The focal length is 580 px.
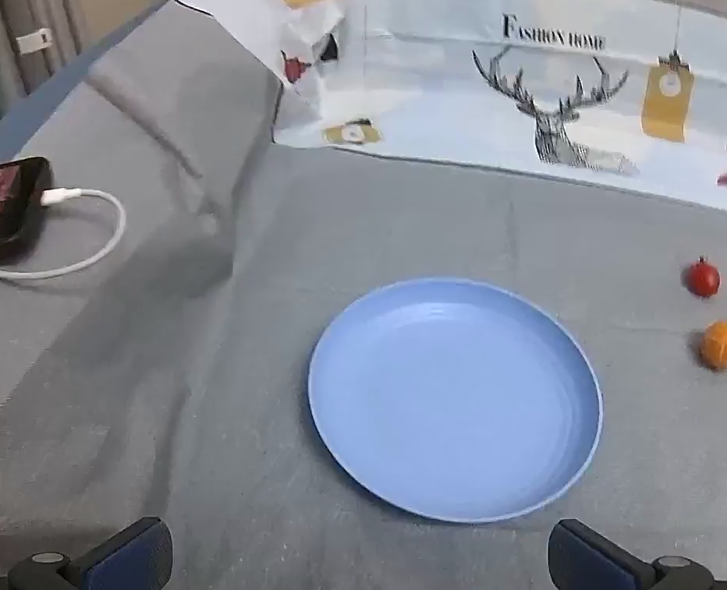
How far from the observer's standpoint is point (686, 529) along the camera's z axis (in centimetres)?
31.4

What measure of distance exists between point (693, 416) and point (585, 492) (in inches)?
4.70

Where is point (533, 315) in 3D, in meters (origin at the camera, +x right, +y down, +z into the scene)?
(0.124, 0.013, 0.415)

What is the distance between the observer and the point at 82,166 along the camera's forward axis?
0.323 meters

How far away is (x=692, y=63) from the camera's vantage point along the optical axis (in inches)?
23.22

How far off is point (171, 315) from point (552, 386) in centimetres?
26.6

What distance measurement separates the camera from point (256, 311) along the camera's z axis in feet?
1.465

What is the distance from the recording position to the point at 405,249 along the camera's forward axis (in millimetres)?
501

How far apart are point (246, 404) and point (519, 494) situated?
0.622 ft

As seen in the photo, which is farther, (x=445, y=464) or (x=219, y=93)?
(x=219, y=93)

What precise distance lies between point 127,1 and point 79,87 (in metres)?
0.675

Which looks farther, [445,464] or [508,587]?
[445,464]

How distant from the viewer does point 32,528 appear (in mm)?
216

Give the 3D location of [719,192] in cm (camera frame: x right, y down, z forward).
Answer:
(41.2, -13.4, 58.1)

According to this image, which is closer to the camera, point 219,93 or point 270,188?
point 219,93

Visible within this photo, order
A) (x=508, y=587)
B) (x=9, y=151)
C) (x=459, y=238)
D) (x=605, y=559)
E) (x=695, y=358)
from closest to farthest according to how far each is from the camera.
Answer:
1. (x=605, y=559)
2. (x=508, y=587)
3. (x=9, y=151)
4. (x=695, y=358)
5. (x=459, y=238)

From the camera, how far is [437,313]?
0.430m

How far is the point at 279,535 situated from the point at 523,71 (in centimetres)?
58.5

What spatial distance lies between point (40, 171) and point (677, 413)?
1.486 ft

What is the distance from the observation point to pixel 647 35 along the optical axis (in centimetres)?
58.8

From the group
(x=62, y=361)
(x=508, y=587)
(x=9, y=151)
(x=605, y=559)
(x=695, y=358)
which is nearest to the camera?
(x=605, y=559)

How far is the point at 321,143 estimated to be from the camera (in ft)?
2.006

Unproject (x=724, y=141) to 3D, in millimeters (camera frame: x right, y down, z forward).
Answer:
(459, -216, 629)
